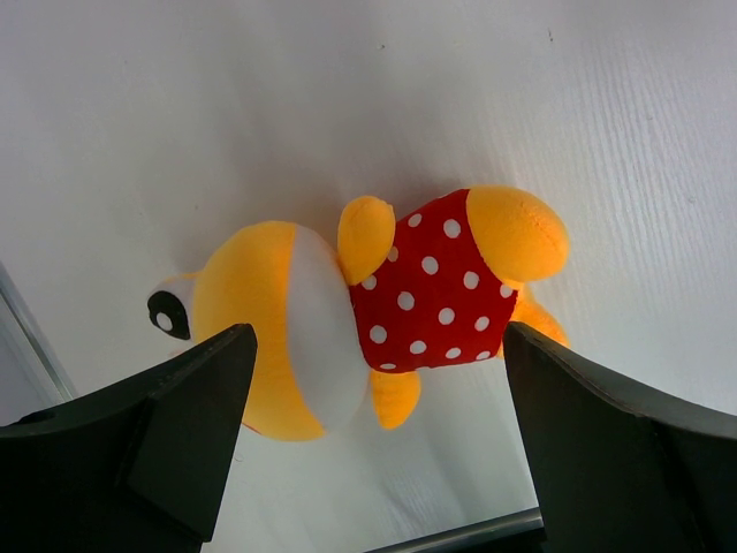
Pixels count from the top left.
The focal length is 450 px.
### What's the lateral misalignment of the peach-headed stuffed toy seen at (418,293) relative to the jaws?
0.02 meters right

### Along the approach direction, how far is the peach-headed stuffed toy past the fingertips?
0.04 meters

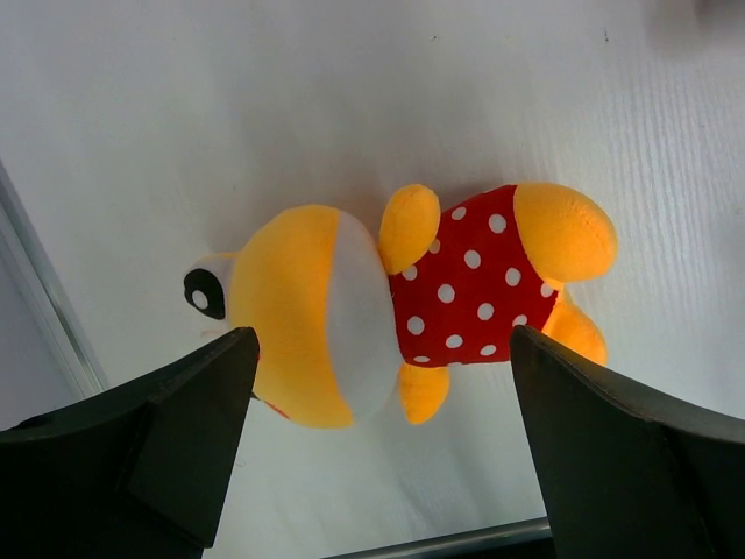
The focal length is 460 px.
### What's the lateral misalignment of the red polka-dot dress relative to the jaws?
0.03 meters right

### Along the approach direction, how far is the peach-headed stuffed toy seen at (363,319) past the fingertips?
0.03 meters

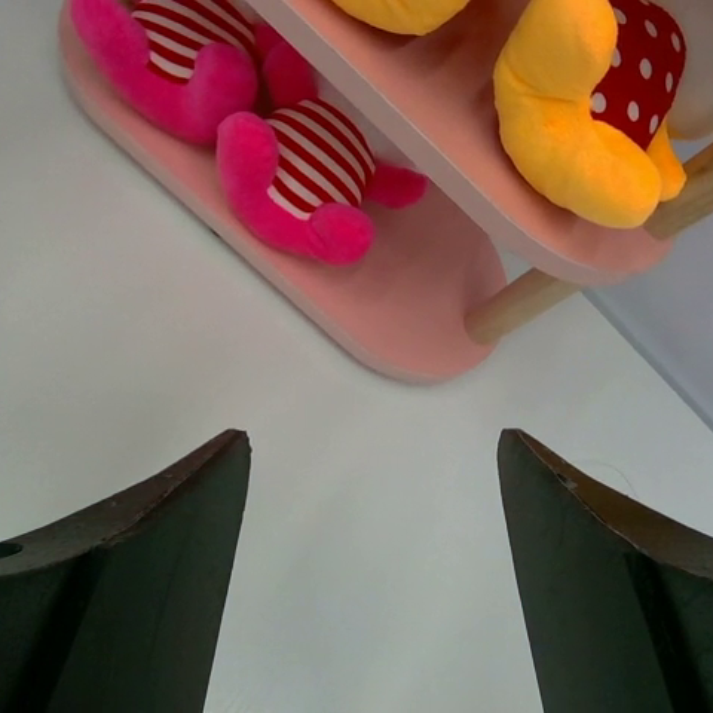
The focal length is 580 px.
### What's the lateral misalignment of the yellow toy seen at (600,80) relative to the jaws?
0.09 meters right

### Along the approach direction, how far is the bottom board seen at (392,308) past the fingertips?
0.22 meters

